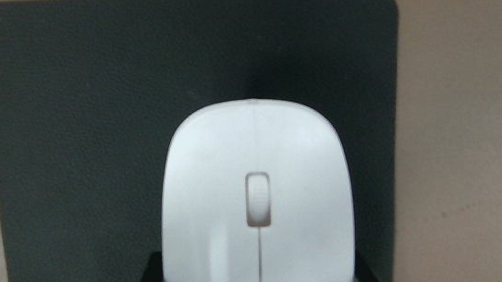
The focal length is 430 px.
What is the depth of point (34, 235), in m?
0.181
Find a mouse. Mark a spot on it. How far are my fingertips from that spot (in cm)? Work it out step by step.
Where the fingertips would meet: at (253, 272), depth ~ 16.0 cm
Mouse: at (258, 204), depth ~ 13.8 cm
Ahead = object depth - fingertip depth = 13.8 - 16.0 = -2.2 cm
Right of the fingertips ~ 0.0 cm
Down from the fingertips ~ -3.0 cm
Straight-line distance = sqrt(ahead**2 + right**2 + down**2) = sqrt((-2.2)**2 + 0.0**2 + (-3.0)**2) = 3.7 cm
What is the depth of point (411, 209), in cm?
17.4
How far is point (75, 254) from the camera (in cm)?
18.2
